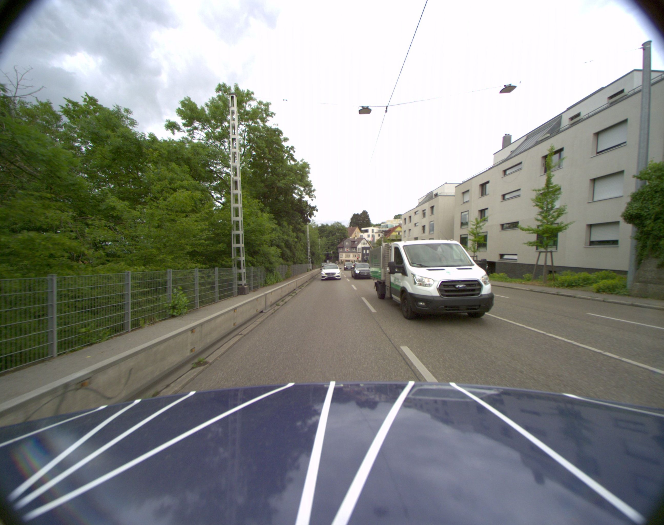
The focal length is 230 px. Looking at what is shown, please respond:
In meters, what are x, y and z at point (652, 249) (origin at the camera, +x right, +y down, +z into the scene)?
(11.82, -0.58, 8.63)

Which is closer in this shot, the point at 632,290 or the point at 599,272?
the point at 632,290

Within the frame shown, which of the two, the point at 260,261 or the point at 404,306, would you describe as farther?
the point at 260,261

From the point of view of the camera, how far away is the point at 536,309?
26.2ft

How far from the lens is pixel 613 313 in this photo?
7.37 meters

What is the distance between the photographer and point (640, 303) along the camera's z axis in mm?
8539

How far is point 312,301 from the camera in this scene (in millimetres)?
10144

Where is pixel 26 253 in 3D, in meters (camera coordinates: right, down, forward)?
(-4.65, -0.18, 3.53)

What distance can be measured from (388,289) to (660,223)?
10020 mm

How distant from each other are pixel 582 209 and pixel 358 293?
52.8 ft

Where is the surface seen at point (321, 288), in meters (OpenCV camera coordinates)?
(-0.81, 1.52, 15.49)

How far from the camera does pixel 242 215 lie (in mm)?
11134

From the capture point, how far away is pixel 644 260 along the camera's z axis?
889 cm

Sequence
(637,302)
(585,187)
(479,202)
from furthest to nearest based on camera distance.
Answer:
(479,202)
(585,187)
(637,302)

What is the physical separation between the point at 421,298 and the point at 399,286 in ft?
2.37

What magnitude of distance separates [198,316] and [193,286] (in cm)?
237

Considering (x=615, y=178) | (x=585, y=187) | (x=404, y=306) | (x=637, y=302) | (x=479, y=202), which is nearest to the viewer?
(x=404, y=306)

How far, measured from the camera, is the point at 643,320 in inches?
256

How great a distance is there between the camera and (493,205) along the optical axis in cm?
2375

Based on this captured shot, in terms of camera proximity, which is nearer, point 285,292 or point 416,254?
point 416,254

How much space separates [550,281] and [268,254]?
57.7ft

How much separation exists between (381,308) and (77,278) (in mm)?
7619

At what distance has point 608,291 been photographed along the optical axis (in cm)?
998
